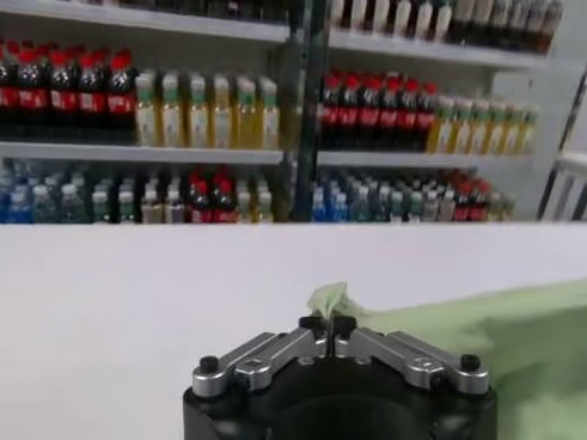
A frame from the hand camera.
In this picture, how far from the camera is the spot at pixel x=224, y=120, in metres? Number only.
1.22

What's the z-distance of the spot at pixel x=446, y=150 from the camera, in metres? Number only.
1.43

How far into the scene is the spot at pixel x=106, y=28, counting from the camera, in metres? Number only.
1.31

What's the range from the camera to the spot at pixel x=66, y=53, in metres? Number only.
1.14

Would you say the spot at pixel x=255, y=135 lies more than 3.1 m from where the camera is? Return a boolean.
false

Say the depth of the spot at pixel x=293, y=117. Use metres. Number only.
1.19

